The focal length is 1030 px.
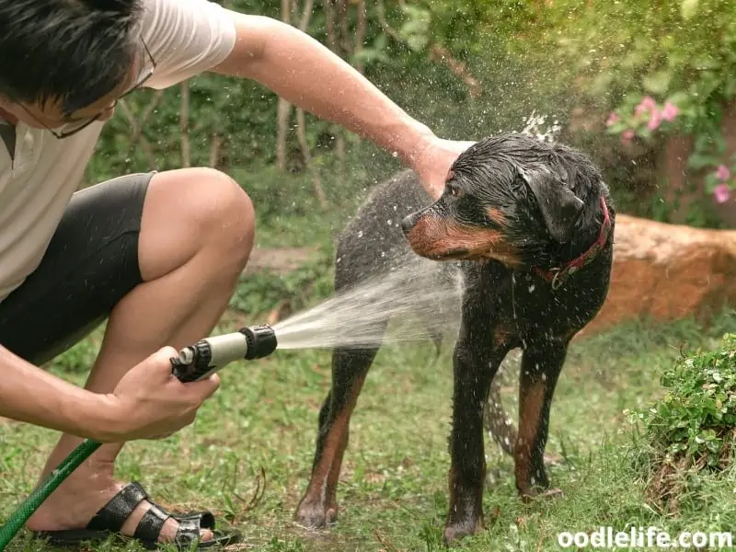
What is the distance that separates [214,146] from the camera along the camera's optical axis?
26.6 ft

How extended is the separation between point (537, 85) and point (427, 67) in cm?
114

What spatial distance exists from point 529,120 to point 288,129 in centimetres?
346

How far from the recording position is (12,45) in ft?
7.13

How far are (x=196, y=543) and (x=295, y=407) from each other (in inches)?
100

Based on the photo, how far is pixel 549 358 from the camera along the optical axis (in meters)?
3.50

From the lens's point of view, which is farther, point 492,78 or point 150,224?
point 492,78

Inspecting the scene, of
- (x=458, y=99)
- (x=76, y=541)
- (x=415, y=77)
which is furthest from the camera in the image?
(x=415, y=77)

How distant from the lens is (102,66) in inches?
88.3

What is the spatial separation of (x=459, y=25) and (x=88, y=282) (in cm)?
393

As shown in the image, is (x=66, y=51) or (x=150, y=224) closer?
(x=66, y=51)

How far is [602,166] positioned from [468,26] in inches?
50.7

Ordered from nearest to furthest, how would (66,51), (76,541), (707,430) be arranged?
(66,51) → (707,430) → (76,541)

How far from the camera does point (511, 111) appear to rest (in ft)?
16.7

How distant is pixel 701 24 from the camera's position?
600 centimetres

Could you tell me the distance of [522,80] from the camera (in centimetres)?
557

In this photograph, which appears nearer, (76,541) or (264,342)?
(264,342)

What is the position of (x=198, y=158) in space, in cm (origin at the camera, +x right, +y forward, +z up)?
(-138, 834, 95)

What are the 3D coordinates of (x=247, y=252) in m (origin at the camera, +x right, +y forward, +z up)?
(-0.39, 3.28, 0.07)

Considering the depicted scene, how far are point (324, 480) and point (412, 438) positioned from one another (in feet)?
4.36

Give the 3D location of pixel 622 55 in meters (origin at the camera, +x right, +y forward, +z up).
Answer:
(1.53, 6.18, 1.32)

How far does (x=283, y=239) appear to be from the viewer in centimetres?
776

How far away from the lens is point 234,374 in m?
6.32
